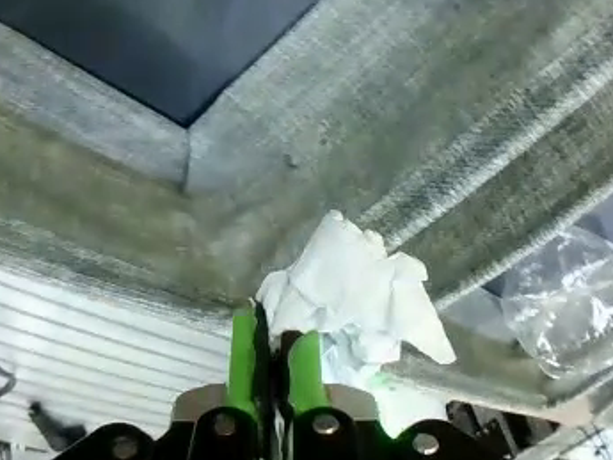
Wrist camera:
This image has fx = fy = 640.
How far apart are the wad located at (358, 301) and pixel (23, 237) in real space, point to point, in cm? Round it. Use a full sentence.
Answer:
The wad located at (358, 301) and pixel (23, 237) sit about 11 cm from each other.
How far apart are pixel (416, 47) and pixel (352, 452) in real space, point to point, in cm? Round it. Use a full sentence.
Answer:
Pixel (416, 47) and pixel (352, 452) sit about 18 cm from each other.
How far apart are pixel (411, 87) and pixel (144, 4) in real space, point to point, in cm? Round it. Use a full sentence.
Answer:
Pixel (411, 87) and pixel (144, 4) sit about 11 cm from each other.
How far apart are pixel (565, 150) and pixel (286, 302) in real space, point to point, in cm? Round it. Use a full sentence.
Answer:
Pixel (565, 150) and pixel (286, 302) sit about 17 cm from each other.
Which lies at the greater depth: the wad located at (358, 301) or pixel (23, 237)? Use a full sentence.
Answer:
From the camera's viewpoint, the farther of the wad located at (358, 301) and pixel (23, 237) is pixel (23, 237).
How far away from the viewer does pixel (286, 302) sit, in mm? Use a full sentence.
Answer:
The camera is separated from pixel (286, 302) by 150 mm.
